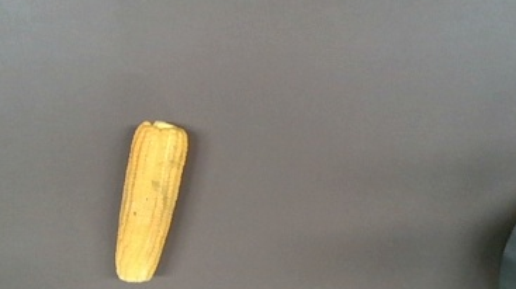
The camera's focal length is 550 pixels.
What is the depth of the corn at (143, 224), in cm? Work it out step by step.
Physical span ≈ 15.4 cm
Endpoints: (132, 281), (164, 123)
Span in pixels = √((164 − 132)² + (281 − 123)²) = 161 px
Distance = focal length × physical span ÷ span in pixels = 550 × 15.4 ÷ 161 = 52.6 cm
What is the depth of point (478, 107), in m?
0.519
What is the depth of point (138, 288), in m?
0.558
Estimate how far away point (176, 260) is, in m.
0.551
